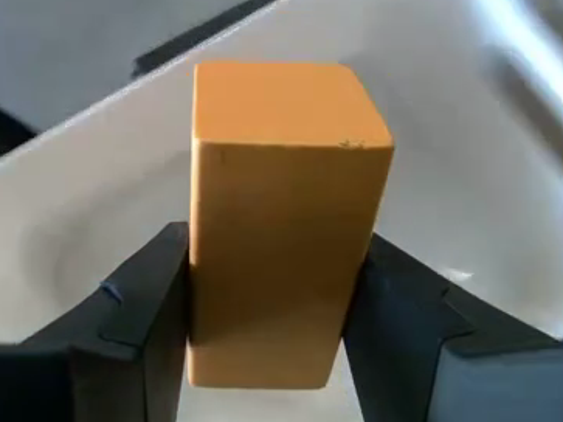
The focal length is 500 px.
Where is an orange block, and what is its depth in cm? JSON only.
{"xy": [284, 213], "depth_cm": 7.7}
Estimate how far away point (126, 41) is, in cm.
119.1
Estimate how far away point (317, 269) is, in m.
0.083
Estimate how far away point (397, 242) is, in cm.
20.7
